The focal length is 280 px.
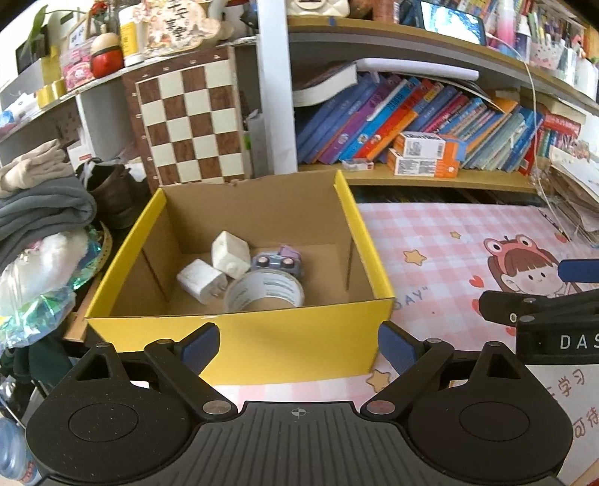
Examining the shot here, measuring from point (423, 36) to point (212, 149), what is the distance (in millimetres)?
386

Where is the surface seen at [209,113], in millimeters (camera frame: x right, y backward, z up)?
(-111, -299, 180)

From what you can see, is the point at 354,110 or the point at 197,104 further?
the point at 354,110

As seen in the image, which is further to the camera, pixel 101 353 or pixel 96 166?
pixel 96 166

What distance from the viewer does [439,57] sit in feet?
1.580

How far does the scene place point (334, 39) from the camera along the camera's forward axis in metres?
0.405

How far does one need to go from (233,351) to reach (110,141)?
1.984 ft

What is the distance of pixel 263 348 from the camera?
205 millimetres

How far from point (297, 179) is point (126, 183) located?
0.263 m

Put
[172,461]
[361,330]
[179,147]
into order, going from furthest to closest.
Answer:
1. [179,147]
2. [361,330]
3. [172,461]

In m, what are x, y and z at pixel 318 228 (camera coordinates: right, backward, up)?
(0.025, -0.388, 0.042)

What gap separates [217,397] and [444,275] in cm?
36.4

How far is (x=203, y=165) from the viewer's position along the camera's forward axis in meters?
0.344

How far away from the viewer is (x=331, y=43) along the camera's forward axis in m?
0.513

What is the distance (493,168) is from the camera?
0.539 metres

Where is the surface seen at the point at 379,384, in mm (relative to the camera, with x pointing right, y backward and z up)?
(78, -246, -123)

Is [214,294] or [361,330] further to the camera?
[214,294]

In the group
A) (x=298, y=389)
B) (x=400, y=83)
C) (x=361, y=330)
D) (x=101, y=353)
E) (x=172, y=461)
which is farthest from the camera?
(x=400, y=83)

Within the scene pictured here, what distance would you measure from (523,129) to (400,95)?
354 mm

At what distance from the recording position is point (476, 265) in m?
0.361

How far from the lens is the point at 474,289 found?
1.073ft

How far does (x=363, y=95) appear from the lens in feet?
1.482

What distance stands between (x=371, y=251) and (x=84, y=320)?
1.214ft
